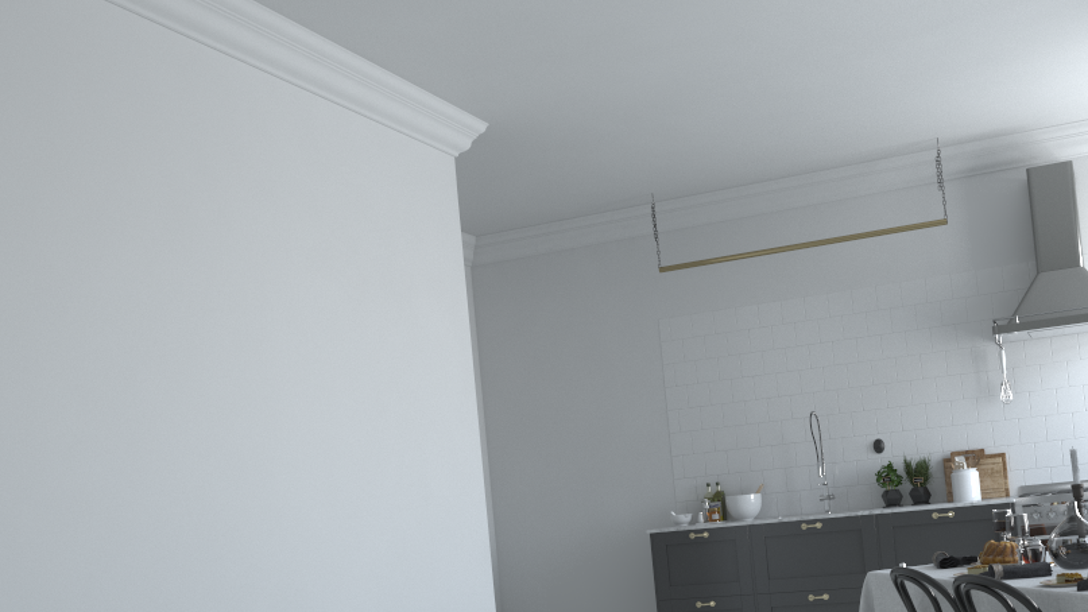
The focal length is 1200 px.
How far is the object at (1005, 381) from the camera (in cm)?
770.6
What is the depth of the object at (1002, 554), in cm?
474.2
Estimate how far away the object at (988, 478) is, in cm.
787.0
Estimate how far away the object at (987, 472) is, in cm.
781.9
